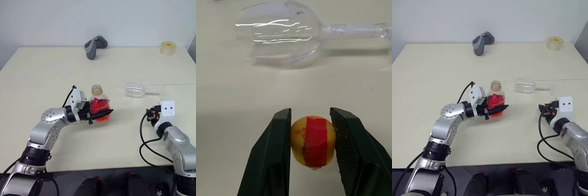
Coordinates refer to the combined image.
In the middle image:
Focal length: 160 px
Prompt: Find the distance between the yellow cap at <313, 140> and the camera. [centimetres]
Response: Approx. 7.6 centimeters.

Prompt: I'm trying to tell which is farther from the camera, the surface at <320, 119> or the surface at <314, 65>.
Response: The surface at <314, 65>.

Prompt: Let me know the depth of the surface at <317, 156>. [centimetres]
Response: Approx. 7.9 centimeters.

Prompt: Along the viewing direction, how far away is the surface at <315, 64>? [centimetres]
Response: Approx. 20.9 centimeters.

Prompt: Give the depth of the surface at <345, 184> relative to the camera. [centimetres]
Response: Approx. 7.7 centimeters.

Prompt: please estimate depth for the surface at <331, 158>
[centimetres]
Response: Approx. 8.4 centimeters.

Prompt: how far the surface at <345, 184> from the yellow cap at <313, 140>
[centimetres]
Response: Approx. 2.7 centimeters.

